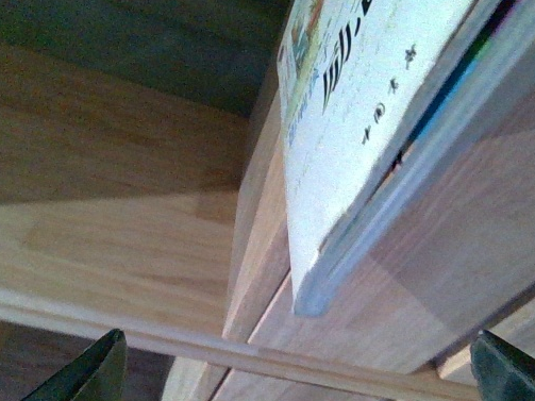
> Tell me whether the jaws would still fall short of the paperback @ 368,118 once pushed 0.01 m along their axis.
yes
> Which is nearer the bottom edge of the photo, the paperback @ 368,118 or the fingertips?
the fingertips
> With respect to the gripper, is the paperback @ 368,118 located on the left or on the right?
right
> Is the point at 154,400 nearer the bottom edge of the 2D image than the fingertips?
yes
